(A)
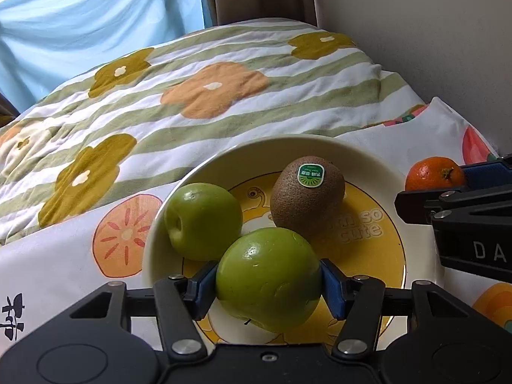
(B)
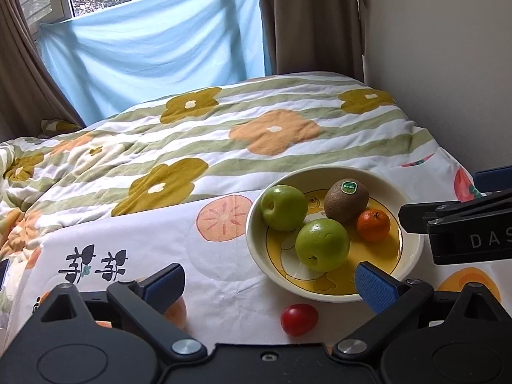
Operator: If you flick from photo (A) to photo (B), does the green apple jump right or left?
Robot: right
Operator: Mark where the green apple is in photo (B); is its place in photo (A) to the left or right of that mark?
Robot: left
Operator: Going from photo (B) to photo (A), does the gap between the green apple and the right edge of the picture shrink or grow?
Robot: grow
